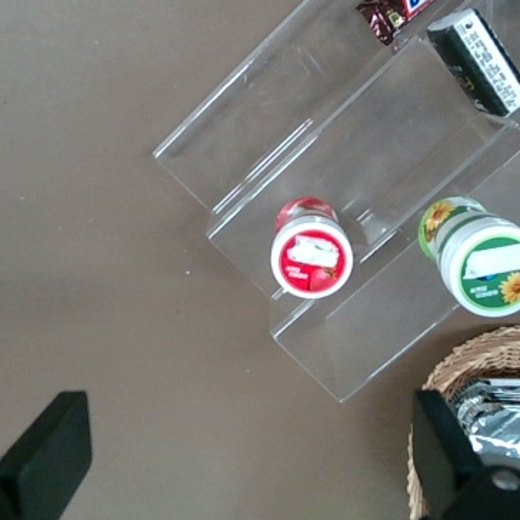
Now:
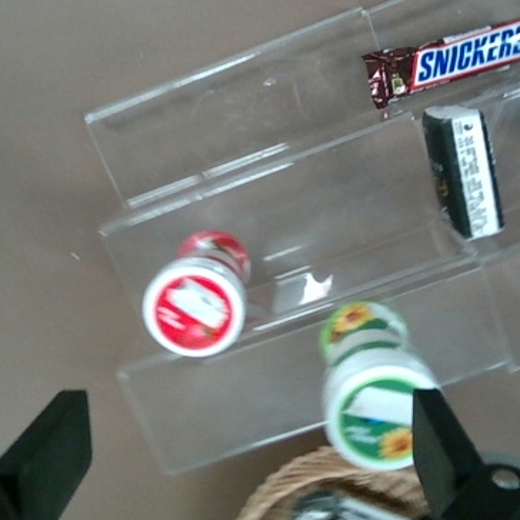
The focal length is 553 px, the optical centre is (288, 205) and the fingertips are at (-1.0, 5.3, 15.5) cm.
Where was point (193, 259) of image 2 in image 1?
[294, 220]
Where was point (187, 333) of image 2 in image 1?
[314, 279]
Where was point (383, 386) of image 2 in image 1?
[485, 247]
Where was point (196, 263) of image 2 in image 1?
[298, 222]
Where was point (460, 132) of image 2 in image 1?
[464, 32]
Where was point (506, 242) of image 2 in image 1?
out of view
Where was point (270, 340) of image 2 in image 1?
[378, 262]
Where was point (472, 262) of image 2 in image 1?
[515, 133]
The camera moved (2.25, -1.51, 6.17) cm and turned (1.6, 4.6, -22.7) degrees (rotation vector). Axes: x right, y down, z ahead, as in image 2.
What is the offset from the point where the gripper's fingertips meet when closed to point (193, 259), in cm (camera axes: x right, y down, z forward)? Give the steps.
Same point in image 1: (294, 220)
Lens distortion: small
Without the rotation = (294, 220) rotated by (-1.6, -4.6, 22.7) degrees = (241, 228)
Parallax in x = 241 - 193 = 48 px
Pixels from centre = 241 - 288 = -47 px
Depth = (focal length * move right - pixels from centre * move ahead) / parallax = (553 * 2.25 - (-47) * 6.17) / 48 = (1244.25 - (-289.99)) / 48 = 1534.24 / 48 = 32.0 cm
Right of the camera = (x - centre x) * depth / focal length = (193 - 288) * 32.0 / 553 = -5.5 cm
Down from the camera = (y - centre y) * depth / focal length = (259 - 205) * 32.0 / 553 = 3.1 cm
Offset = (right, down, depth) - fingertips = (-5.5, 3.1, 32.0) - (-1.0, 5.3, 15.5) = (-4.5, -2.2, 16.5) cm
Between the fingers? no
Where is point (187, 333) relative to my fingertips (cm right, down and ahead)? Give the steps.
Same point in image 1: (314, 279)
Lens distortion: small
Without the rotation = (314, 279) rotated by (-1.6, -4.6, 22.7) degrees = (237, 290)
Parallax in x = 237 - 187 = 50 px
Pixels from centre = 237 - 288 = -51 px
Depth = (focal length * move right - pixels from centre * move ahead) / parallax = (553 * 2.25 - (-51) * 6.17) / 50 = (1244.25 - (-314.67)) / 50 = 1558.92 / 50 = 31.2 cm
Right of the camera = (x - centre x) * depth / focal length = (187 - 288) * 31.2 / 553 = -5.7 cm
Down from the camera = (y - centre y) * depth / focal length = (333 - 205) * 31.2 / 553 = 7.2 cm
Offset = (right, down, depth) - fingertips = (-5.7, 7.2, 31.2) - (-1.0, 5.3, 15.5) = (-4.7, 1.9, 15.7) cm
Between the fingers? no
